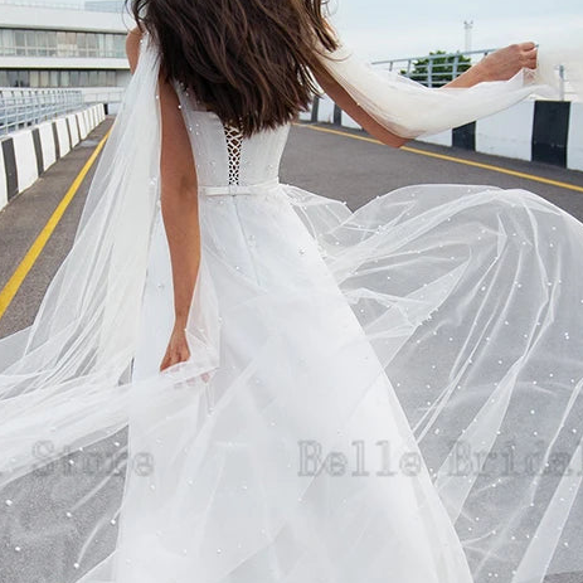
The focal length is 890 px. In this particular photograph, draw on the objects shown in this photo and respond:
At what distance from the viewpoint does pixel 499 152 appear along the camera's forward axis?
1799cm

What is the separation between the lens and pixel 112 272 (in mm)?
2671

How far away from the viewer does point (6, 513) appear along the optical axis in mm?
2486

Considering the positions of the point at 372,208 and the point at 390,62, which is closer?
the point at 372,208

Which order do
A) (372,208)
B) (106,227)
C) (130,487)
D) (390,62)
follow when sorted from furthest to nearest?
(390,62), (372,208), (106,227), (130,487)

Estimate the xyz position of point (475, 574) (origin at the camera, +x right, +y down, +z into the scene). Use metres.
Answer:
(0.52, 0.81, 2.57)

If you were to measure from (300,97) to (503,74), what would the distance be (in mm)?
722

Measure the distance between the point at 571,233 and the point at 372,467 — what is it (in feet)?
4.42

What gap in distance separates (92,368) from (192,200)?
1.00 metres

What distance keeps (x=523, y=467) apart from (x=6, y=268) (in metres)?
6.77

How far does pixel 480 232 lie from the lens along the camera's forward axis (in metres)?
3.12

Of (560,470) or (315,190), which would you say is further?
(315,190)

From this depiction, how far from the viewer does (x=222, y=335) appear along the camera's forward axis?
7.18 ft

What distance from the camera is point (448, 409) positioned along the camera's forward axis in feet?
9.15

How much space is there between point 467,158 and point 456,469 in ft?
49.4

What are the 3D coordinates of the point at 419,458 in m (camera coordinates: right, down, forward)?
(0.30, 0.39, 2.10)

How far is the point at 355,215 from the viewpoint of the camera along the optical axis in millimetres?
3226

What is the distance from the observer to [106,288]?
2.77 meters

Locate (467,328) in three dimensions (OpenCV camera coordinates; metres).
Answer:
(0.56, 0.12, 2.95)

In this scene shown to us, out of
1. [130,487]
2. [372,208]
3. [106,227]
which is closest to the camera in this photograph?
[130,487]

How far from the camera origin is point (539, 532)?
2.59m

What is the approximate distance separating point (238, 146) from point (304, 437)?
0.73m
